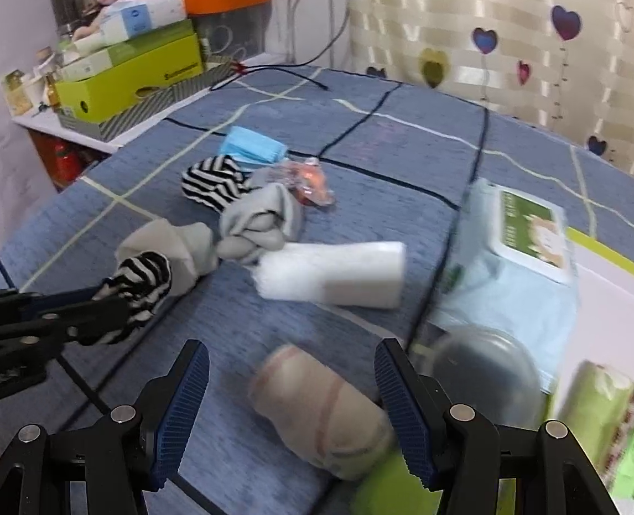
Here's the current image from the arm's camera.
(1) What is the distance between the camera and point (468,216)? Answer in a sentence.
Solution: From where the picture was taken, point (468,216) is about 10.1 inches away.
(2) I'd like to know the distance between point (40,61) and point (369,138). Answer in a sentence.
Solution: The estimated distance from point (369,138) to point (40,61) is 39.9 inches.
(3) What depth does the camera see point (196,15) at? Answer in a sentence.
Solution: Point (196,15) has a depth from the camera of 20.9 inches.
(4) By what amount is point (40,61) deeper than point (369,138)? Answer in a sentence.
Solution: The difference in camera distance, point (40,61) minus point (369,138), is 9.2 inches.
